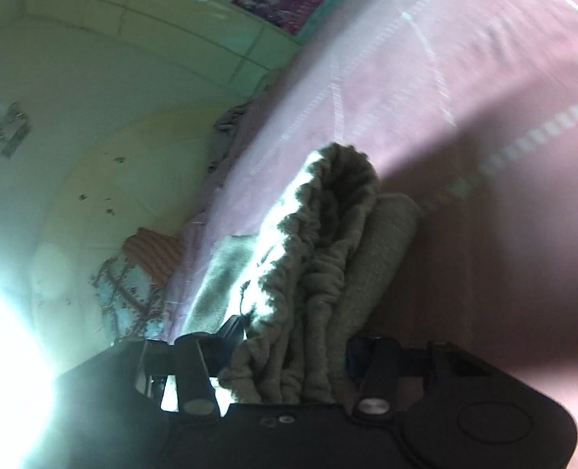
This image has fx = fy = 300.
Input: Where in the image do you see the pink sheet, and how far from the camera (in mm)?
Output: (454,85), 184 mm
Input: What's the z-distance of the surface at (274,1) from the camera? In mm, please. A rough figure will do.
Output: The distance between the lens and the surface at (274,1) is 1400 mm.
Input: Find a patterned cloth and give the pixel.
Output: (124,291)
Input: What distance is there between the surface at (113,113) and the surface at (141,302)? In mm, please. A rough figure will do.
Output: Measured in 3D, the distance from the surface at (113,113) to the surface at (141,302) is 1033 mm.
